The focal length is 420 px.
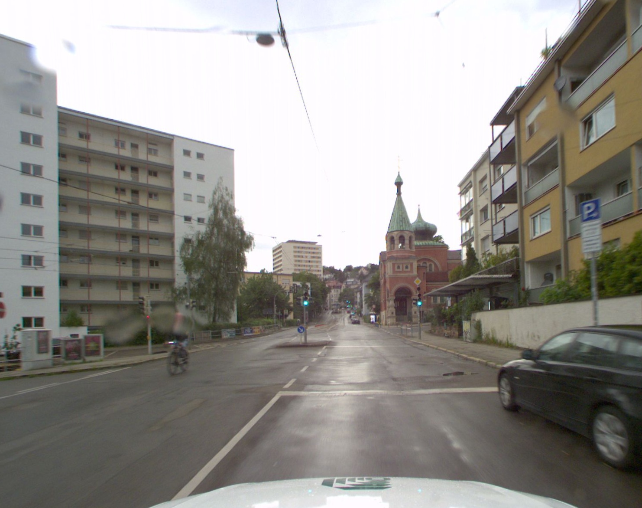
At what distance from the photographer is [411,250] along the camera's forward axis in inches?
2666

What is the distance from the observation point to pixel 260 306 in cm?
7686

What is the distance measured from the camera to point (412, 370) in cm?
1143

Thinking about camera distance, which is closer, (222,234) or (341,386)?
(341,386)

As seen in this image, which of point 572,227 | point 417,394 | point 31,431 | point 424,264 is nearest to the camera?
point 31,431

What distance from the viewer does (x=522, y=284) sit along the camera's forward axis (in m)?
23.3

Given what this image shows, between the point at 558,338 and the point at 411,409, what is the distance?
2.53m

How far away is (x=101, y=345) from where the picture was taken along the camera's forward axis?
1990cm

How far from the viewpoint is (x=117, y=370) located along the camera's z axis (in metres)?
14.6

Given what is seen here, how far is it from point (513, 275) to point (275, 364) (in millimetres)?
16901

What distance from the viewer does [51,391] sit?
1010 cm

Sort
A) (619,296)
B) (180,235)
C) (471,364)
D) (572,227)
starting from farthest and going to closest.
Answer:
(180,235)
(572,227)
(471,364)
(619,296)

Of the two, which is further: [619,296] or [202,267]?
[202,267]

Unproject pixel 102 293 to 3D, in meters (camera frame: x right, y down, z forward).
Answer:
(-24.66, 4.70, 49.66)

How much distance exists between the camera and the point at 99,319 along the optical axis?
48949mm

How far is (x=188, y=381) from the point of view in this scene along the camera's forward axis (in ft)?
35.2

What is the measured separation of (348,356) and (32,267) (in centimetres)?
3639

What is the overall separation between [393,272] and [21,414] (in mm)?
61793

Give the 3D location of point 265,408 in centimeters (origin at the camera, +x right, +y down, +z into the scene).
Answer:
(-90, 251, 669)

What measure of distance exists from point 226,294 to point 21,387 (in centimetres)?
3809

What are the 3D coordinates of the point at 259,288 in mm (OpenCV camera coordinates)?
(-10937, 6397, 76902)

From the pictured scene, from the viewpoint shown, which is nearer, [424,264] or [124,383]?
[124,383]

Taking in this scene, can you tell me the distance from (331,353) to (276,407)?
11.1 meters
